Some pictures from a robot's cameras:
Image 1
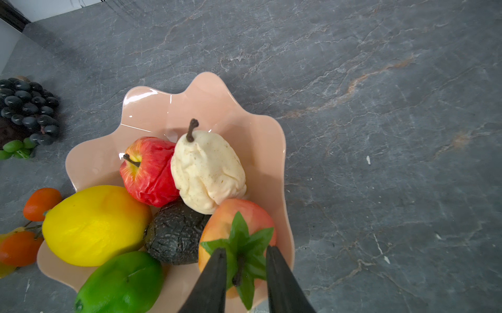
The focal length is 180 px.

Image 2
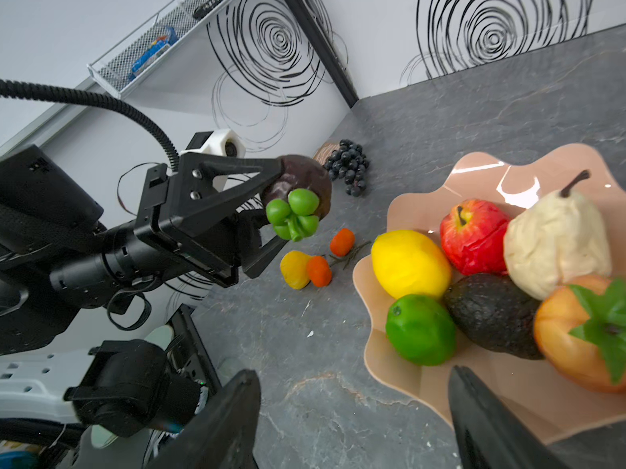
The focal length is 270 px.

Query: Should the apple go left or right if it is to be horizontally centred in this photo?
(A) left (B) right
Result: A
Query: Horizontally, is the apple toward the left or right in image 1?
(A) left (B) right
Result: A
